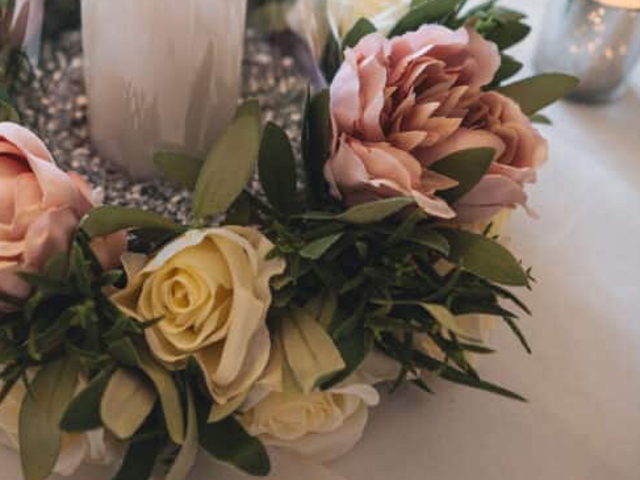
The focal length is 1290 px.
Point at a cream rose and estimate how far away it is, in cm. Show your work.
Position in the image: (208, 304)
Opposite edges: (180, 234), (241, 396)
Size in the image = sqrt((241 - 180)^2 + (396 - 234)^2) = 173 px
Actual size ≈ 6.4 cm
Distance = focal length * actual size / size in the image = 1290 * 6.4 / 173 = 47.7 cm
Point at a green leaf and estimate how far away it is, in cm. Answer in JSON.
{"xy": [45, 418], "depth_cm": 47.3}
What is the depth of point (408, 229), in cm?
49.3
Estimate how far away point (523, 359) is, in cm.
56.3
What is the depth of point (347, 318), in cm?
49.5
